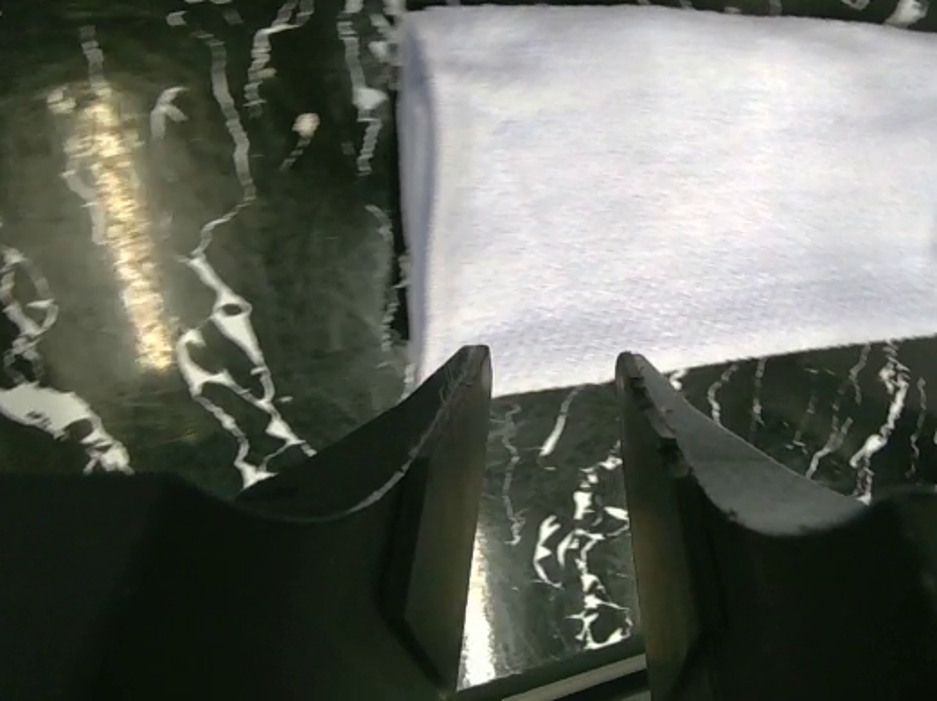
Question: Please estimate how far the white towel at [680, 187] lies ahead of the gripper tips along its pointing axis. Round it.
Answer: ~11 centimetres

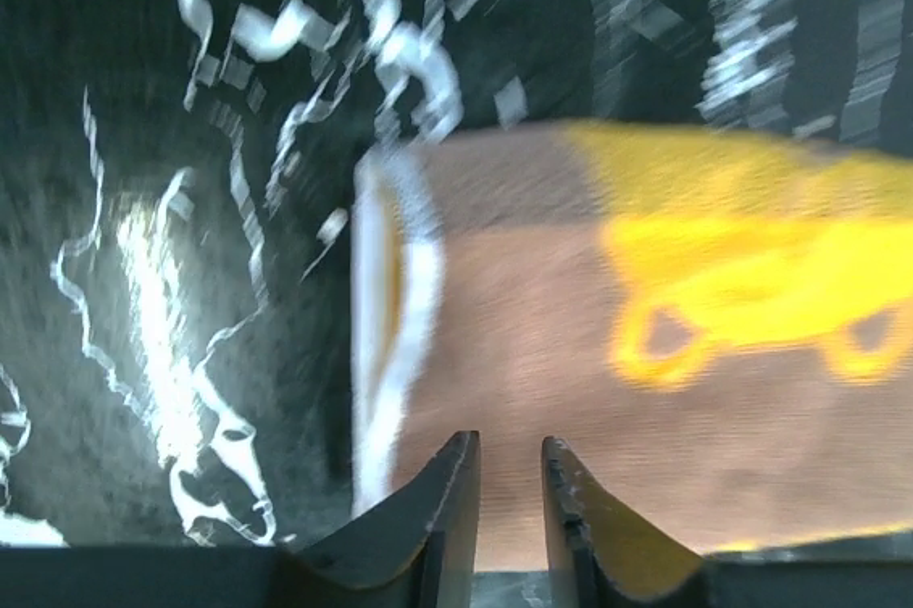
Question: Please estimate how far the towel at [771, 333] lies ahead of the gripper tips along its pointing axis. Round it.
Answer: ~6 centimetres

